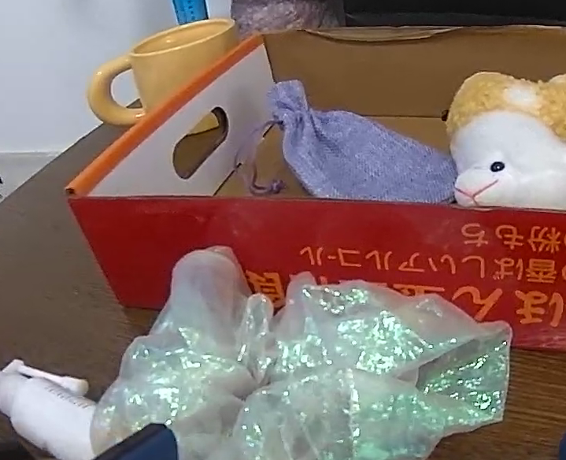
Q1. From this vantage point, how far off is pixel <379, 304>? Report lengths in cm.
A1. 18.9cm

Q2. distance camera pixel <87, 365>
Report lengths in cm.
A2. 27.2cm

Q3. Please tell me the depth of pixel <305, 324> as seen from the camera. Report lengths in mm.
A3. 189mm

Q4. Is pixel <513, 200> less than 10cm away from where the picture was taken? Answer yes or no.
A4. No

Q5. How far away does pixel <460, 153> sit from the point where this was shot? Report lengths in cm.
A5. 28.7cm

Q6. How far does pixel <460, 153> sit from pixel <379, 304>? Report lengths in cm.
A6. 13.1cm

